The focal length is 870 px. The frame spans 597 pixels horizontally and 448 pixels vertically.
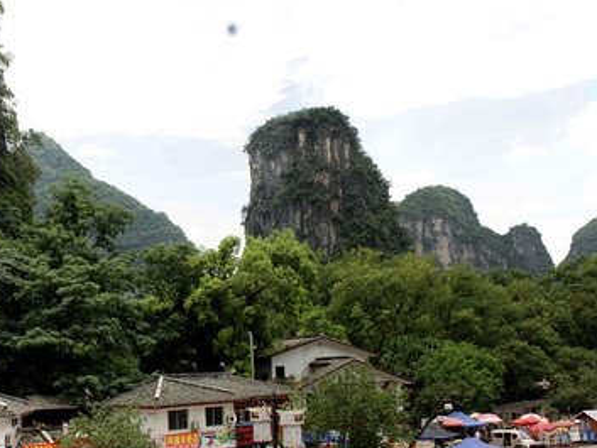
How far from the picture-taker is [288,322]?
51967 mm

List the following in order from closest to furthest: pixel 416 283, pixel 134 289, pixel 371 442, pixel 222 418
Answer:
pixel 371 442, pixel 222 418, pixel 134 289, pixel 416 283

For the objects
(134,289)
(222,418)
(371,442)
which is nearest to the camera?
(371,442)

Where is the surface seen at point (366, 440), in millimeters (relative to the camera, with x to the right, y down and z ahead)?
(1462, 4847, 20249)

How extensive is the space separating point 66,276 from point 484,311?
2979 centimetres

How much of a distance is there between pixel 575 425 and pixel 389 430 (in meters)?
31.5

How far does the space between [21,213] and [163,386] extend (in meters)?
23.7

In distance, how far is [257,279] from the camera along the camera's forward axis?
48366mm

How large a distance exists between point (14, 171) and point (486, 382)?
3420cm

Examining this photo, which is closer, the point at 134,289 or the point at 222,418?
the point at 222,418

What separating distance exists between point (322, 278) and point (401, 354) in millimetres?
14987

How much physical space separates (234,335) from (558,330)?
28909mm

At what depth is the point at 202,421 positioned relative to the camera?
37.9 m

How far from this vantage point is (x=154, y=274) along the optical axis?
48.8 metres

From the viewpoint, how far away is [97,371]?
128 ft

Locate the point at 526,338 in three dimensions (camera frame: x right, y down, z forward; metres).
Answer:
(14.61, 7.39, 59.43)

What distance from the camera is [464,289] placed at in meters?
58.9

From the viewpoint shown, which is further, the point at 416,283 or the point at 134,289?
the point at 416,283

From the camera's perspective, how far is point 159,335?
46.7 metres

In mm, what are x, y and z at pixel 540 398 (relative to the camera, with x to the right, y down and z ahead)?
(14809, 10746, 57212)

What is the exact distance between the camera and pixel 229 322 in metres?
48.8

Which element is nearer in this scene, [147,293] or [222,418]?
[222,418]

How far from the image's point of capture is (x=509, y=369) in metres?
55.6
